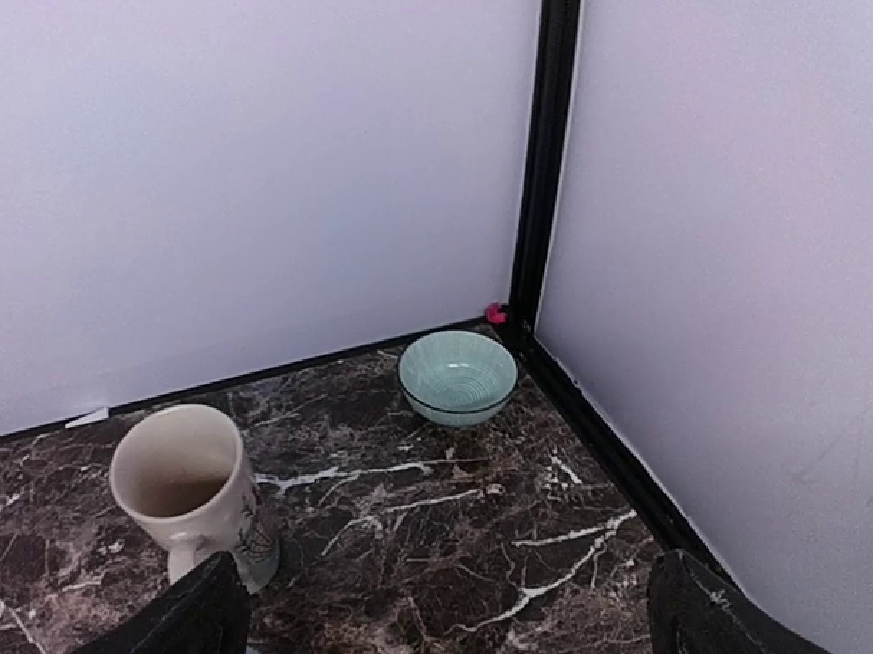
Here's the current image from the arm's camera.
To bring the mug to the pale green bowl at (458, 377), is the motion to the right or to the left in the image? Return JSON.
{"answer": "right"}
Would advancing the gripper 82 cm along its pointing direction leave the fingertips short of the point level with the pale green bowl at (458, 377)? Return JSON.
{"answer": false}
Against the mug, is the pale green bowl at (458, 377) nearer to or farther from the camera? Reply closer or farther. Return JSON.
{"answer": "farther"}
